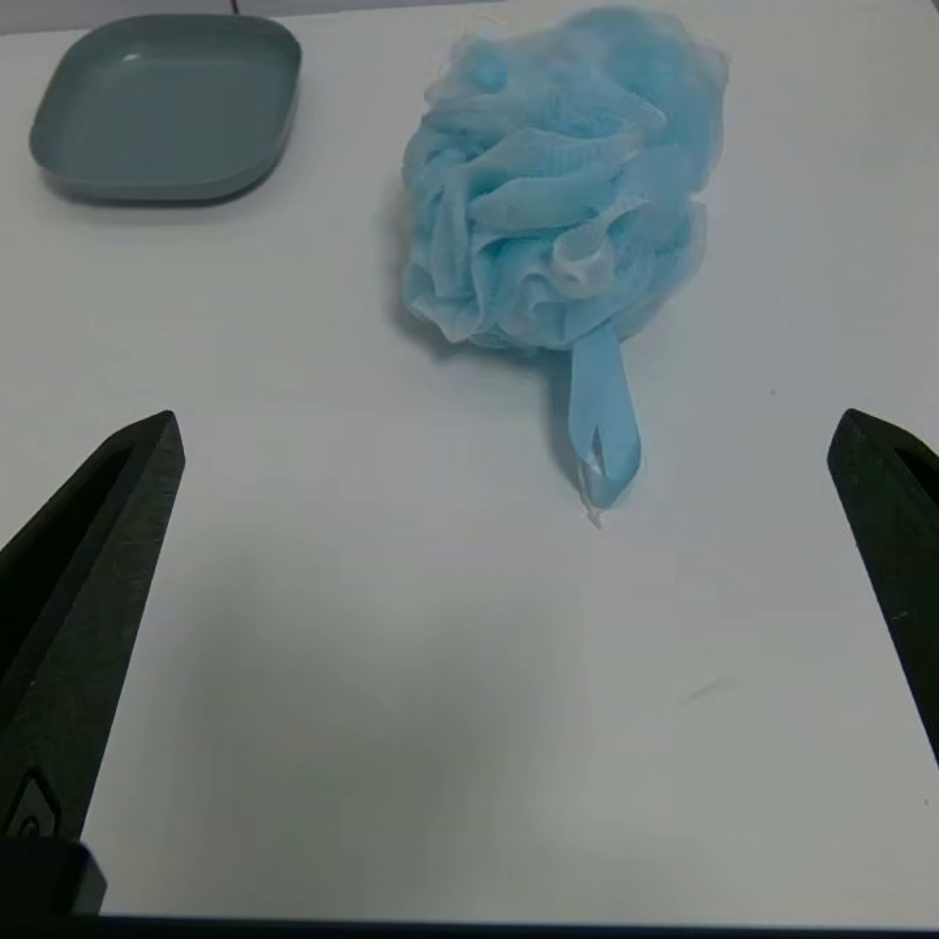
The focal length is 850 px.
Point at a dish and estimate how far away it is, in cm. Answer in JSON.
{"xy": [168, 106], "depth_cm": 45.5}
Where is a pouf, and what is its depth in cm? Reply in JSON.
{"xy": [554, 184], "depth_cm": 29.4}
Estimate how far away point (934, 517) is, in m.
0.09
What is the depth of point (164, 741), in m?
0.30
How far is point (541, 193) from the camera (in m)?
0.29
